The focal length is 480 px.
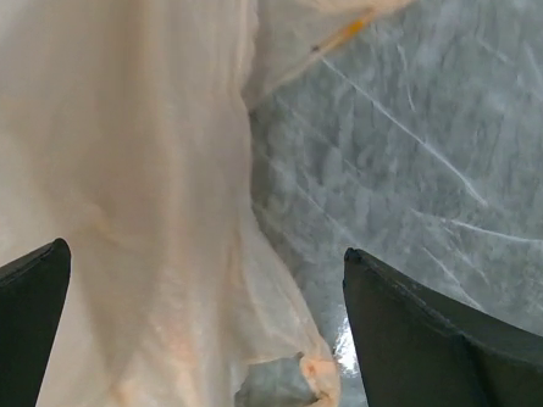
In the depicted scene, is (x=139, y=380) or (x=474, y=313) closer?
(x=474, y=313)

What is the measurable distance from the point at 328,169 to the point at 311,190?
0.71 inches

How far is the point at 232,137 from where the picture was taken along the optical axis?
0.887 ft

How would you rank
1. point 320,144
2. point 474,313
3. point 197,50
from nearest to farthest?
1. point 474,313
2. point 197,50
3. point 320,144

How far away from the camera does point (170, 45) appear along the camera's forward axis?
260 mm

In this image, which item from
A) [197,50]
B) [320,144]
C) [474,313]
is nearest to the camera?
[474,313]

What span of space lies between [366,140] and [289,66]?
72 millimetres

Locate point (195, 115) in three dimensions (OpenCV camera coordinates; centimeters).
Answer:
(-4.2, -4.9, 26.1)

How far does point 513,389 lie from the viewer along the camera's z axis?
0.066 metres

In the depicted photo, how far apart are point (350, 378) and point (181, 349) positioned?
124 millimetres

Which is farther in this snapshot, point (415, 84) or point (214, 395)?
point (415, 84)

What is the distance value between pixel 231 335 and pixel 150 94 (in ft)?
0.487

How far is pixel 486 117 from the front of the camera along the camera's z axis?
1.074ft

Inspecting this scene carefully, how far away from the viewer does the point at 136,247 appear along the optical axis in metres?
0.250

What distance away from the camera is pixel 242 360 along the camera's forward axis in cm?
29.4

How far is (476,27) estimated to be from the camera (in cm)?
32.7

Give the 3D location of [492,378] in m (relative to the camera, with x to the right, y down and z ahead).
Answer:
(0.031, 0.025, 0.071)

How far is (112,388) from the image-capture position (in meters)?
0.261

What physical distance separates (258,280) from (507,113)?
19.7 cm

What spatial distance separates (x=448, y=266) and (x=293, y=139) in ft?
0.434

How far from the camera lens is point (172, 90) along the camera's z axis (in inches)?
10.24

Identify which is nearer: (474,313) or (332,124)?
(474,313)

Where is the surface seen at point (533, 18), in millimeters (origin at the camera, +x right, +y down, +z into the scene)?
(171, -121, 328)
